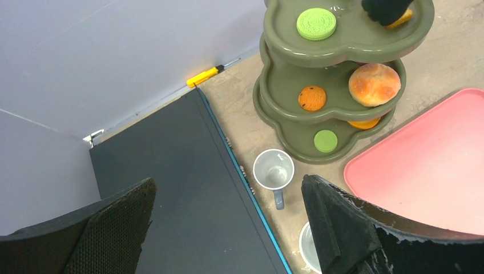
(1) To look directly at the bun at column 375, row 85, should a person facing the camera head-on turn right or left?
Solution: left
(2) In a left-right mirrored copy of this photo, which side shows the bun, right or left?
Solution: left
